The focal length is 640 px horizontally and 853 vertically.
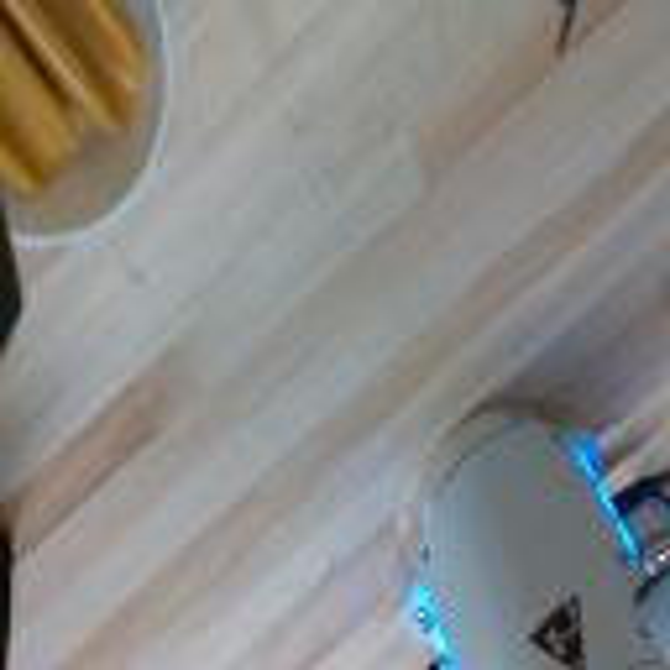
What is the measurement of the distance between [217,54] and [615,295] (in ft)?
1.080

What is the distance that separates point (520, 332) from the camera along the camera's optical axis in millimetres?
480

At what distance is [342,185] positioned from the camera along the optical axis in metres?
0.383

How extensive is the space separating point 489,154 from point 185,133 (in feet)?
0.610

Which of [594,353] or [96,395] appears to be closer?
[96,395]

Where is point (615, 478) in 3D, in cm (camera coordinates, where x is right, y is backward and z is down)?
(25.5, -59.7, 10.0)

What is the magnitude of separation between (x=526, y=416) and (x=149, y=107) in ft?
1.082

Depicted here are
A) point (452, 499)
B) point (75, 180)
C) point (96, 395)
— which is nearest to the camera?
point (75, 180)

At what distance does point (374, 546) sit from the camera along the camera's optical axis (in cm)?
53.3

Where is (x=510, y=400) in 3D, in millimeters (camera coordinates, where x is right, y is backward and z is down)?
(136, -506, 39)

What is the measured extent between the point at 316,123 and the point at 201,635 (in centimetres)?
32.1

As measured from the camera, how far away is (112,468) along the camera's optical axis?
417 millimetres

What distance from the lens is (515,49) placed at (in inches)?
14.96

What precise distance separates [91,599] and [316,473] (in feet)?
0.559

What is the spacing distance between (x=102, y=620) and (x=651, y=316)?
1.486 feet

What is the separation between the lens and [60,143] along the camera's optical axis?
0.292 metres

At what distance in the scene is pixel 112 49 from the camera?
0.949 ft

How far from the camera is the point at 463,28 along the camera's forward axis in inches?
14.33

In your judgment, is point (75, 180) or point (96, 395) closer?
point (75, 180)

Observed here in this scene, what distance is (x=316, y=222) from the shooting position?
388 millimetres

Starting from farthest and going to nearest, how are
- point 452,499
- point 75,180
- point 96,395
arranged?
point 452,499, point 96,395, point 75,180

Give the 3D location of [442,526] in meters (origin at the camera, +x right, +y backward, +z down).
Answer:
(0.079, -0.483, 0.108)

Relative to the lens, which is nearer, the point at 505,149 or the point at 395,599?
the point at 505,149
